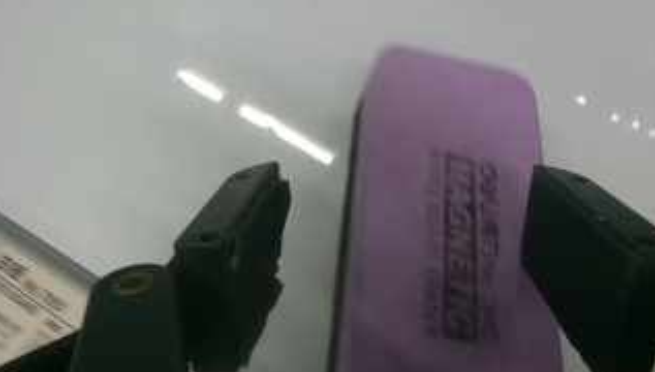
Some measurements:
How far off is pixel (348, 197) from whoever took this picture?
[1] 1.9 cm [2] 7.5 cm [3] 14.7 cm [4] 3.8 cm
[3]
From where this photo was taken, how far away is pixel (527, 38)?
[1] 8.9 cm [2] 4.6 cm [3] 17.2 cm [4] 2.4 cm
[3]
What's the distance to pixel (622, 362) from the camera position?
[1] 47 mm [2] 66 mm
[2]
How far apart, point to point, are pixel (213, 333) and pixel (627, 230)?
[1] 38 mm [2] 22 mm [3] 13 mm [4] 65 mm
[4]
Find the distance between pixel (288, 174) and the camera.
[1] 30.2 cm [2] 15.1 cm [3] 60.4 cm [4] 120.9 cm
[2]
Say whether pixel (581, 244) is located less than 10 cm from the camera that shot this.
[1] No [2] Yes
[2]
